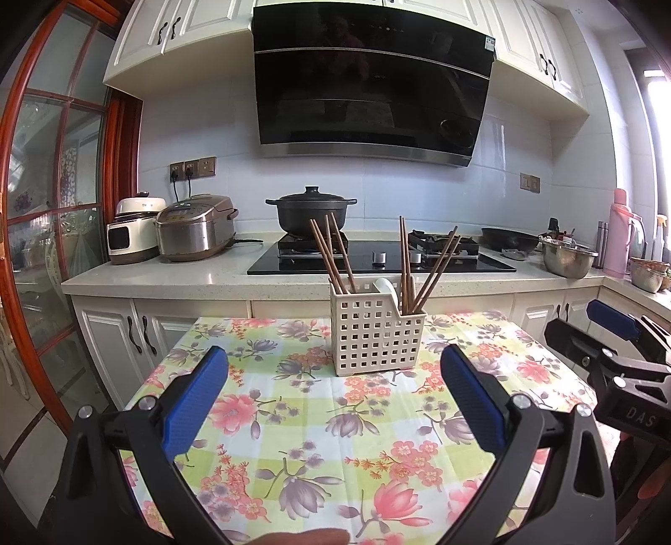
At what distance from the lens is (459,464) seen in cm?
22.0

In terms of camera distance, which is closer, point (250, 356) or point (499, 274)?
point (250, 356)

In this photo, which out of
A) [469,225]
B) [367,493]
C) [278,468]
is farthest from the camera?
[469,225]

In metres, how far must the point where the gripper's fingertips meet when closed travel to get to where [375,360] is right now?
0.30

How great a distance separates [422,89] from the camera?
2.435ft

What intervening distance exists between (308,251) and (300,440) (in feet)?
1.90

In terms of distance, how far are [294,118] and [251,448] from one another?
98.6cm

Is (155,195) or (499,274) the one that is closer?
(499,274)

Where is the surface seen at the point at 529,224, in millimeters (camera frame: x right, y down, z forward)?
(1113, -296, 1155)

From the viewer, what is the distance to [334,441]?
274mm

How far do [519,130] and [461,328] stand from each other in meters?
1.27

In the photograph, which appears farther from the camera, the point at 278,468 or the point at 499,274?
the point at 499,274

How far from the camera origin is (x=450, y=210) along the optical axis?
1.13m

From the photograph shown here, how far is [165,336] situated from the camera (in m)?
0.62

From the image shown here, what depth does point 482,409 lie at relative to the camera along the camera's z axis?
7.1cm

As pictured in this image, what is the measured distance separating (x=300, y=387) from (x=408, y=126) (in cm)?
96.4

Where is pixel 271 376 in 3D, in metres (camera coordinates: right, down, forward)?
(-0.105, 0.167, 0.400)

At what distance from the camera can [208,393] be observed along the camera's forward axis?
3.57 inches

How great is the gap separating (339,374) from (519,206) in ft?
4.46

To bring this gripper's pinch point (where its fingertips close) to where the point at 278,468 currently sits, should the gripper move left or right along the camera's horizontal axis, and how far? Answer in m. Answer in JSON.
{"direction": "left", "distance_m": 0.064}

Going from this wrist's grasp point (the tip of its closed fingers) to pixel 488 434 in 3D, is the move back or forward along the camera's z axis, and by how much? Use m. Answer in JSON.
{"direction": "back", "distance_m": 0.068}

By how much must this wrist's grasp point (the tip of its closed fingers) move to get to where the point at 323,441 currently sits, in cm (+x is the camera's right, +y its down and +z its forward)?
(-1.3, 17.1, 14.5)

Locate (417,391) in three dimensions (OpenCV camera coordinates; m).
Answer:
(0.129, 0.180, 0.360)

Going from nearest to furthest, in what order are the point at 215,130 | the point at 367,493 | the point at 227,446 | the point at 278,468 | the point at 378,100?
1. the point at 367,493
2. the point at 278,468
3. the point at 227,446
4. the point at 378,100
5. the point at 215,130

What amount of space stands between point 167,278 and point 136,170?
0.88 metres

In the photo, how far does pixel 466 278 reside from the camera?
595mm

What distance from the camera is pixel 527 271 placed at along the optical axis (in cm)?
66.7
